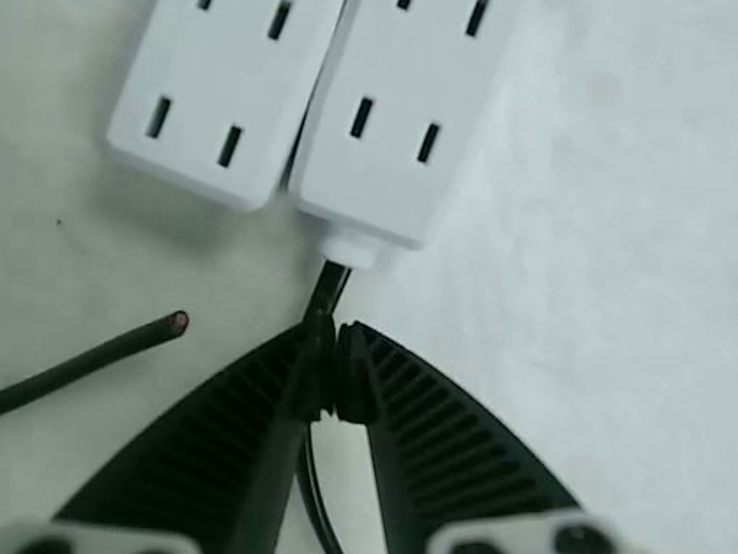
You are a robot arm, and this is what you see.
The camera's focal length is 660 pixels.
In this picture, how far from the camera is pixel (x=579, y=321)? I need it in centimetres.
Approximately 14.0 centimetres.
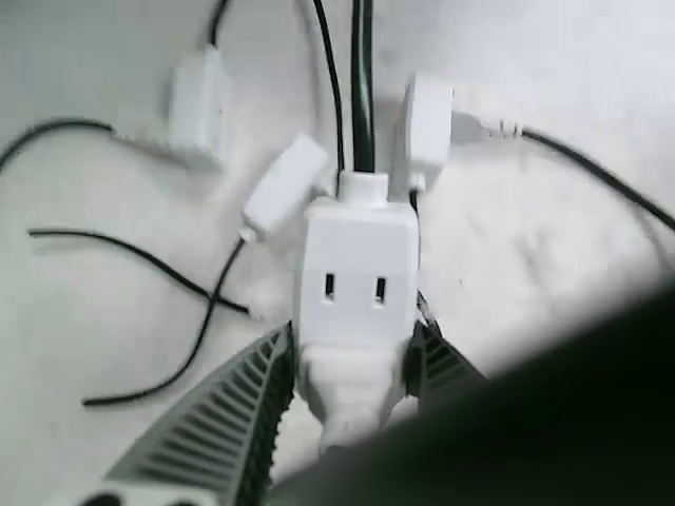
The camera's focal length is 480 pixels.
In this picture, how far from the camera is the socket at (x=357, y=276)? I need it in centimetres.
Approximately 11.9 centimetres.
